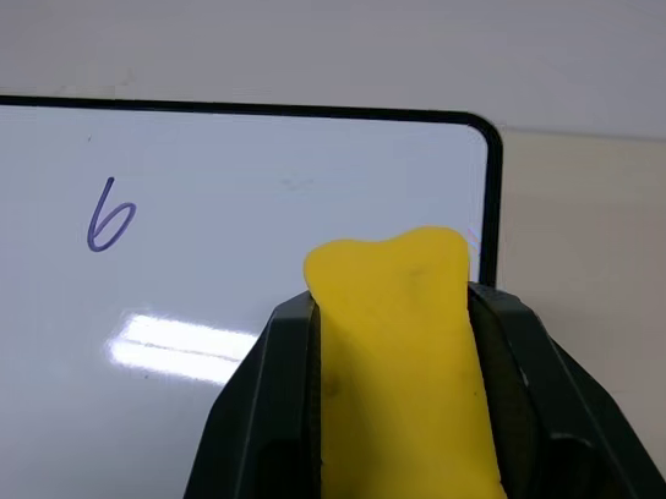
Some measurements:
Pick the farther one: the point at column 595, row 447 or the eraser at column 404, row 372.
The eraser at column 404, row 372 sits farther back.
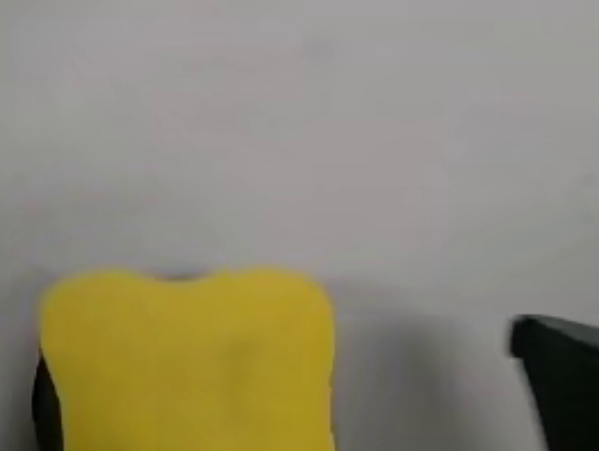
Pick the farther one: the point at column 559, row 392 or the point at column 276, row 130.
The point at column 276, row 130 sits farther back.
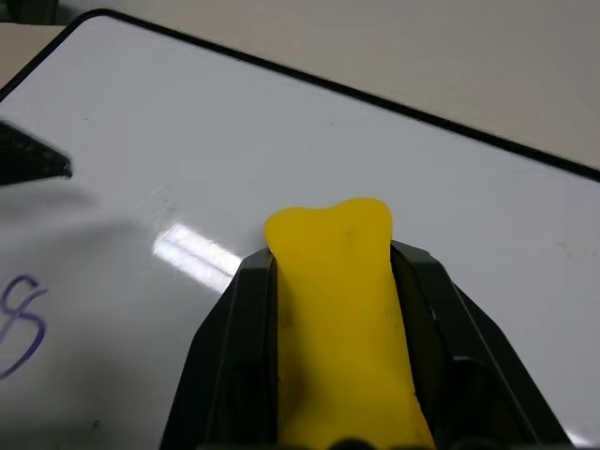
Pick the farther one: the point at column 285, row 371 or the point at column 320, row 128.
The point at column 320, row 128 sits farther back.
